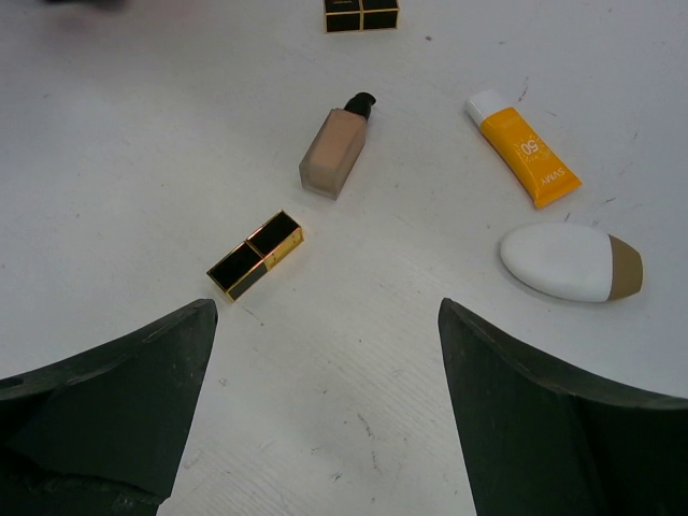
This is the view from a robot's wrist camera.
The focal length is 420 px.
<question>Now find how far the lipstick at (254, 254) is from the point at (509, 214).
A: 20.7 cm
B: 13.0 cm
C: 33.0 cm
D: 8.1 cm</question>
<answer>A: 20.7 cm</answer>
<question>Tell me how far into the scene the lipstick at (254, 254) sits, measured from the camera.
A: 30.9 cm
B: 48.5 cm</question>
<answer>A: 30.9 cm</answer>
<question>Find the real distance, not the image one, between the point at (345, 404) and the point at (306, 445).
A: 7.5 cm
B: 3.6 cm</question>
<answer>B: 3.6 cm</answer>
